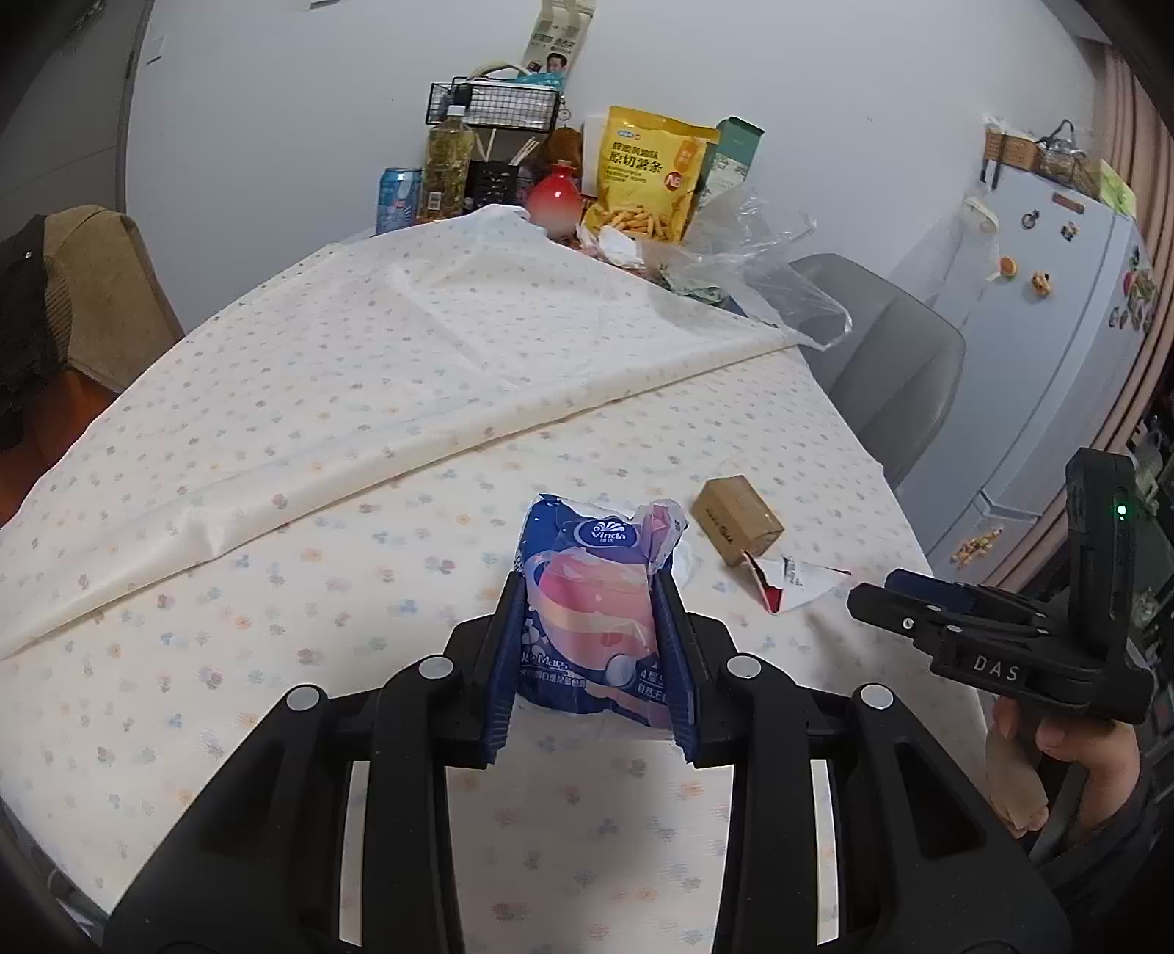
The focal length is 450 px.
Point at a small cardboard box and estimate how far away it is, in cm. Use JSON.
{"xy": [731, 514], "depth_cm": 24.0}
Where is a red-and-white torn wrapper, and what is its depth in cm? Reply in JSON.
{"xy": [789, 584], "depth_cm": 24.4}
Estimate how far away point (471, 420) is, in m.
0.26
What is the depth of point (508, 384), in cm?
32.4
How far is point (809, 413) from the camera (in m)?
0.43
